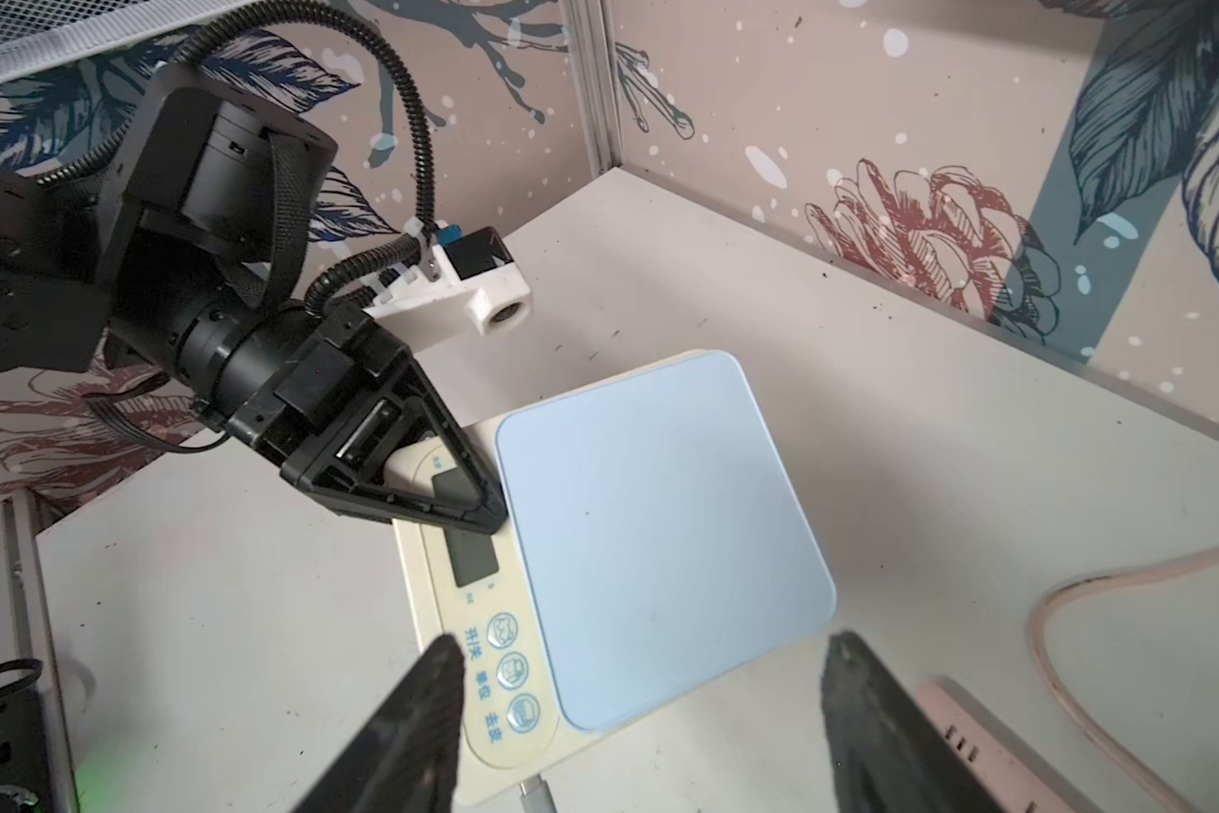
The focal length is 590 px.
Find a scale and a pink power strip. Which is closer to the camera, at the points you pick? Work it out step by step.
Scale: at (646, 574), depth ≈ 23.8 cm
Pink power strip: at (1023, 795), depth ≈ 29.6 cm
Depths: 23.8 < 29.6
Closer: scale
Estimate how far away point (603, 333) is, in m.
0.604
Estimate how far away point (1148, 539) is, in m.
0.402
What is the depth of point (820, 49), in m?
0.585
